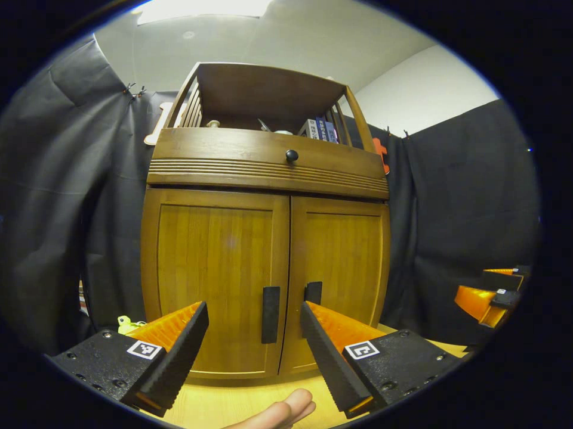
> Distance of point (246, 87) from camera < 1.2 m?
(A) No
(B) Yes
(B)
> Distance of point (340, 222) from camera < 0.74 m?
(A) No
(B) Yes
(B)
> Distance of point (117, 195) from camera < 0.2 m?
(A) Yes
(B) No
(B)
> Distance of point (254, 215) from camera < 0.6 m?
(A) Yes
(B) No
(A)
